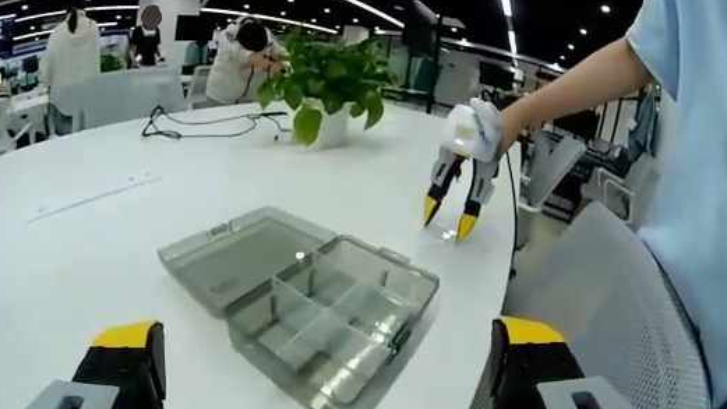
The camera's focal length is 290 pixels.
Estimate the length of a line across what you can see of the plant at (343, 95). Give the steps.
True size ~ 25.9 cm
Endpoints: (290, 68), (381, 115)
Size in the image = sqrt((381 - 290)**2 + (115 - 68)**2) = 102 px
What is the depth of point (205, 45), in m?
3.389
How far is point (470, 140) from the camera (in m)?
0.319
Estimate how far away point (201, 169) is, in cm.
55.4
